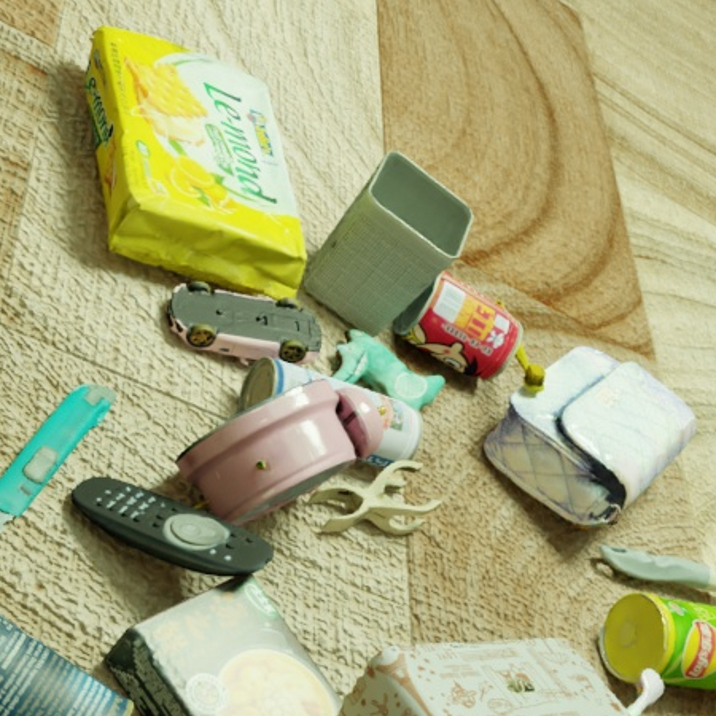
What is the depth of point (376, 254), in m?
1.158
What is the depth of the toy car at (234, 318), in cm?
110.4
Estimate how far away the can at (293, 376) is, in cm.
108.8
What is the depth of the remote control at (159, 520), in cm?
92.3
